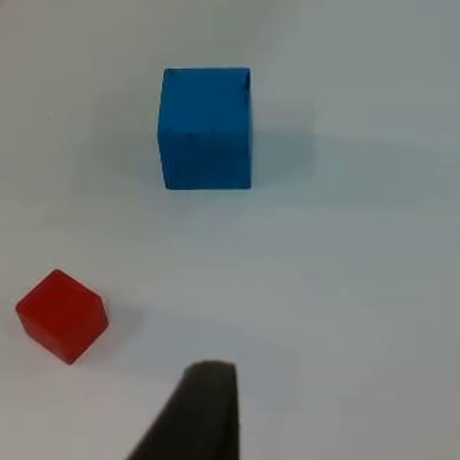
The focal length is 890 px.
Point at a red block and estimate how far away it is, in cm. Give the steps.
Pixel: (62, 313)
Endpoints: (35, 286), (91, 343)
Span in pixels = sqrt((91 - 35)**2 + (343 - 286)**2) = 80 px
Physical span ~ 3.9 cm
Depth = focal length * physical span / span in pixels = 890 * 3.9 / 80 = 43.4 cm
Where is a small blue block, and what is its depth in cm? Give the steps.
Pixel: (205, 120)
Endpoints: (204, 69), (204, 189)
Span in pixels = 189 - 69 = 120 px
Physical span ~ 6.8 cm
Depth = focal length * physical span / span in pixels = 890 * 6.8 / 120 = 50.4 cm
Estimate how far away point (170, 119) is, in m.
0.473
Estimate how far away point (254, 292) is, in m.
0.463
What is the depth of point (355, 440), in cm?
41.0
